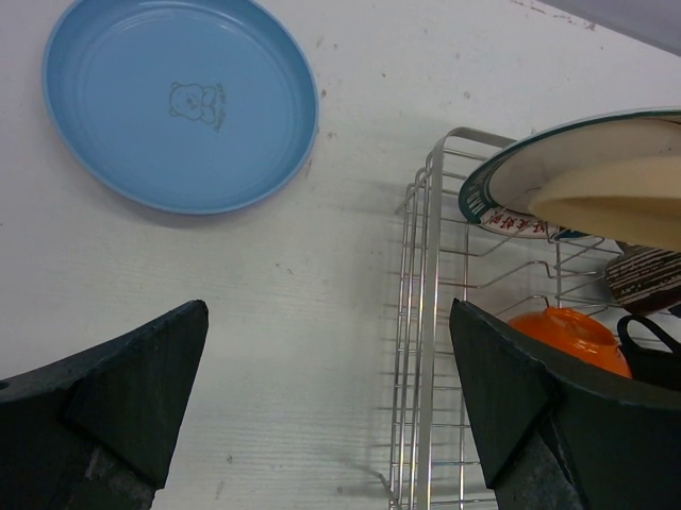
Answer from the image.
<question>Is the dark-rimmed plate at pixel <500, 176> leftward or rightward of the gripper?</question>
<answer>right</answer>
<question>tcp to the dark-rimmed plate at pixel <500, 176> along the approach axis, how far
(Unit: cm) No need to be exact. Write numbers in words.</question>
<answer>seventeen centimetres</answer>
